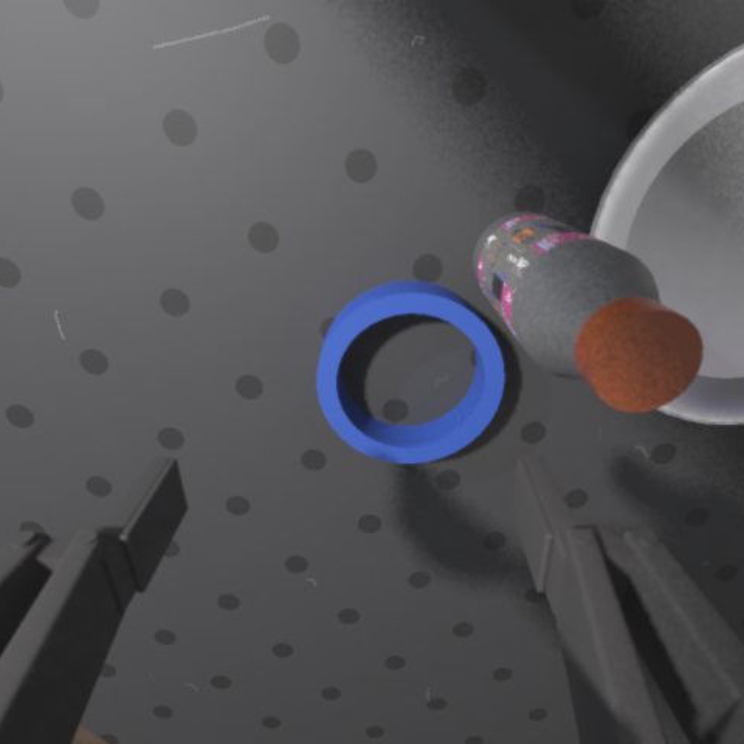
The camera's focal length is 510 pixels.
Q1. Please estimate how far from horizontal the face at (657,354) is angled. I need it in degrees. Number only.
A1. 0

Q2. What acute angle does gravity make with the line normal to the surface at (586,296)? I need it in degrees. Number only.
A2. 68

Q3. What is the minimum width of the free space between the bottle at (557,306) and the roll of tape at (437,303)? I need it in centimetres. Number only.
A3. 0.9

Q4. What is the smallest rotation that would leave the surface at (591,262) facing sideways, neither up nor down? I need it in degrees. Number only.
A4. 22

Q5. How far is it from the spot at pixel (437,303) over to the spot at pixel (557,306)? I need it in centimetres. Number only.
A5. 9.0

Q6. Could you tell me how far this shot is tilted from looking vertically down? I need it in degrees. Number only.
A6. 24

